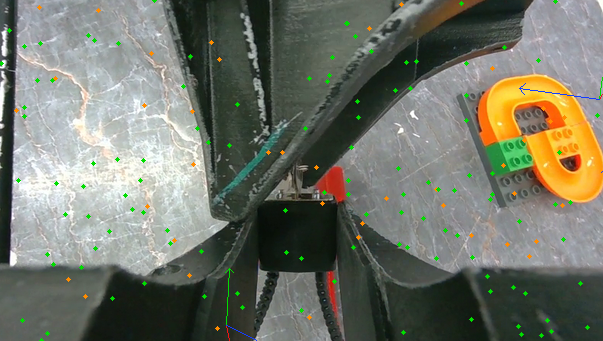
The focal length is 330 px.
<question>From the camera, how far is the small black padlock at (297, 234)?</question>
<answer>13.6 cm</answer>
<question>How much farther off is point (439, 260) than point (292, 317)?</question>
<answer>4.2 cm</answer>
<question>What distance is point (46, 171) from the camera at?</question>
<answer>25.1 cm</answer>
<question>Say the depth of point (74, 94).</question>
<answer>27.0 cm</answer>
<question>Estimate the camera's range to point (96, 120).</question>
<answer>26.9 cm</answer>
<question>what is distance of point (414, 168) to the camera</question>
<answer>32.5 cm</answer>
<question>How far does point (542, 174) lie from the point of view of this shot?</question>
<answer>32.4 cm</answer>
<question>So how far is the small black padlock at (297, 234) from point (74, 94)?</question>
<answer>24.5 cm</answer>
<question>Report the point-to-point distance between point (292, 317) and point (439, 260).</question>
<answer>14.5 cm</answer>
